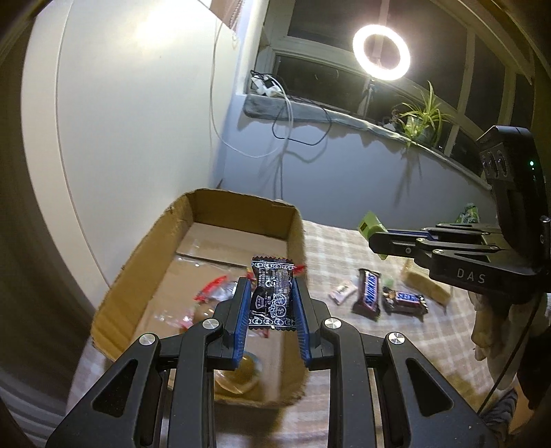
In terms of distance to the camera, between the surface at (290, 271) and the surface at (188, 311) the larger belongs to the surface at (188, 311).
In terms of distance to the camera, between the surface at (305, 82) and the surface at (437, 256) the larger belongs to the surface at (305, 82).
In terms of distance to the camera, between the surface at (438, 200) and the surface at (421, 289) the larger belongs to the surface at (438, 200).
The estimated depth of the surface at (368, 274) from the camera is twenty-eight centimetres.
